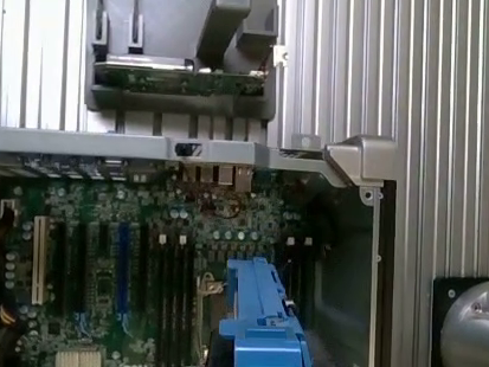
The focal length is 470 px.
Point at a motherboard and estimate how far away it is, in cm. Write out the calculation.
Location: (114, 276)
Opposite edges: (12, 297), (313, 255)
Size in the image = √((313 − 12)² + (297 − 255)²) = 304 px
True size ≈ 31.6 cm
Depth = focal length × true size ÷ size in the image = 470 × 31.6 ÷ 304 = 48.9 cm
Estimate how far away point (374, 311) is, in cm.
37.4
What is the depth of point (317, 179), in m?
0.414
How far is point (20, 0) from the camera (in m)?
0.481
